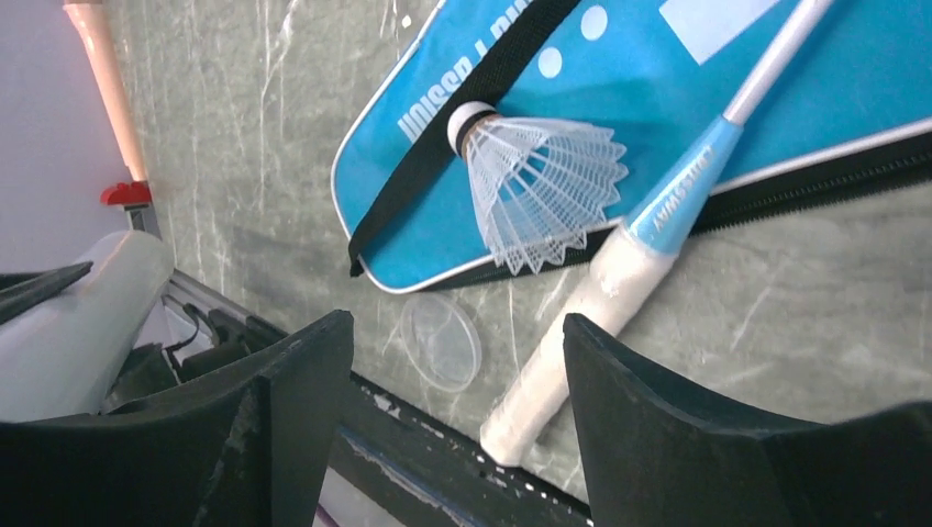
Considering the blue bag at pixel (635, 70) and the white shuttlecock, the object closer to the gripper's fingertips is the white shuttlecock.
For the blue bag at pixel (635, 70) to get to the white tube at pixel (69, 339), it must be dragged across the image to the left.
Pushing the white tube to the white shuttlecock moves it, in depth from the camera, closer
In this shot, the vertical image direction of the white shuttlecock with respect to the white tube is up.
